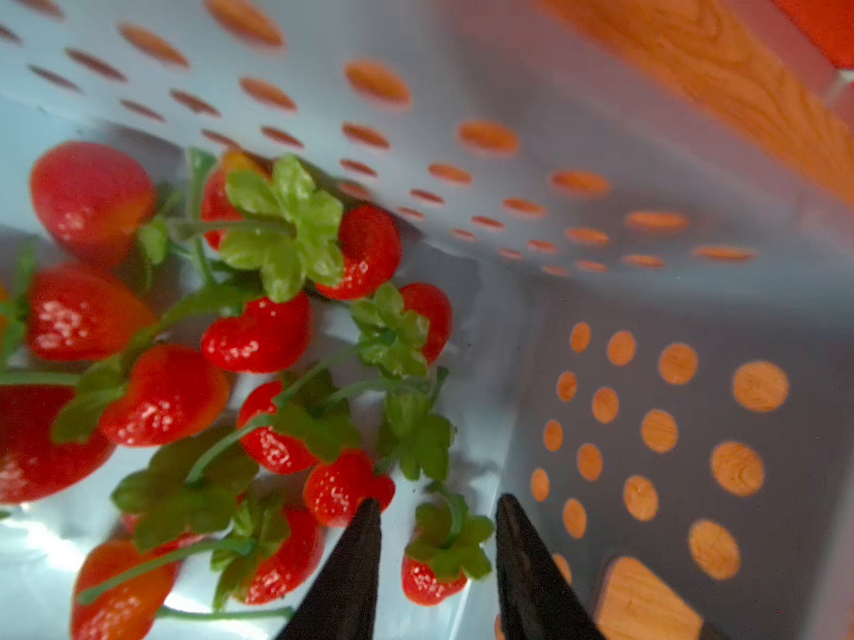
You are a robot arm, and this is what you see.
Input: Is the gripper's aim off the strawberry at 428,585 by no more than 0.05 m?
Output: Yes.
